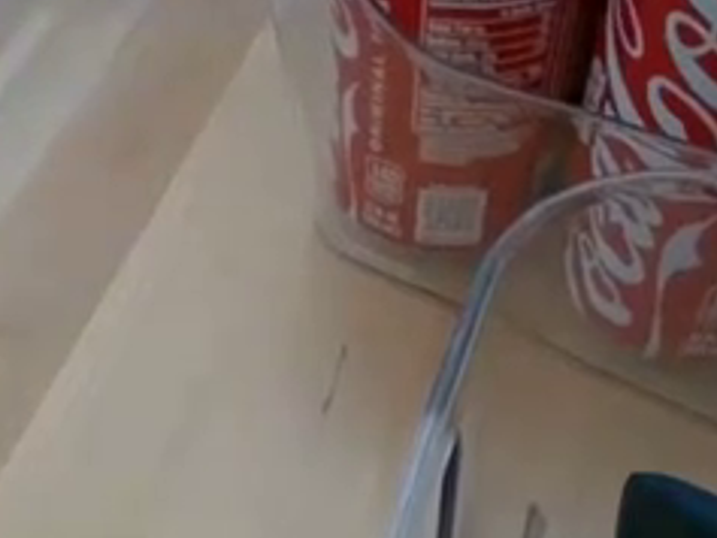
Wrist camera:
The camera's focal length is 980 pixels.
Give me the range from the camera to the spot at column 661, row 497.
Its depth is about 4.0 inches.
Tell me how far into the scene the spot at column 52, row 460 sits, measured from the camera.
The camera is 9.7 inches from the spot at column 52, row 460.
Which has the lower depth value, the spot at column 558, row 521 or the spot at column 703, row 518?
The spot at column 703, row 518 is closer to the camera.
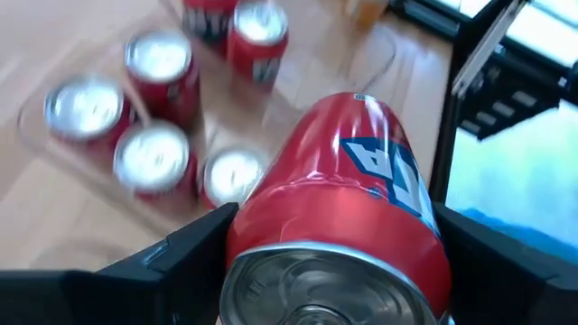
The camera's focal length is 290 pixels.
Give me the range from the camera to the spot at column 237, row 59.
Its depth is about 12.2 inches.
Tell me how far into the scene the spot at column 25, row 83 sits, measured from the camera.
The camera is 13.4 inches from the spot at column 25, row 83.
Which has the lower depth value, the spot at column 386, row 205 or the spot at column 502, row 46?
The spot at column 386, row 205 is closer to the camera.
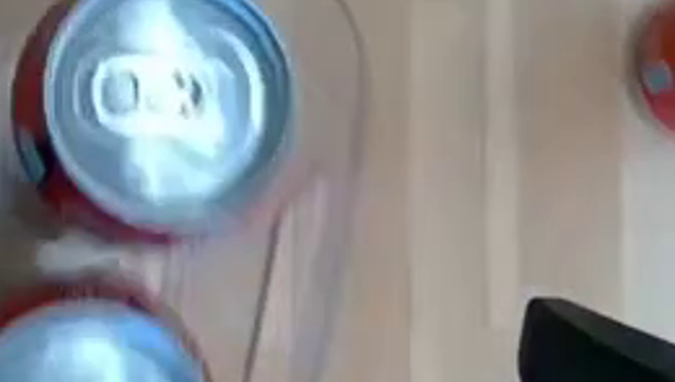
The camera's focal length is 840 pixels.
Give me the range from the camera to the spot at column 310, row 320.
Its depth is about 12.6 inches.
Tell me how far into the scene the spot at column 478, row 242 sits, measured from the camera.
The camera is 13.7 inches from the spot at column 478, row 242.
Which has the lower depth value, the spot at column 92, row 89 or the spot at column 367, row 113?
The spot at column 92, row 89 is closer to the camera.
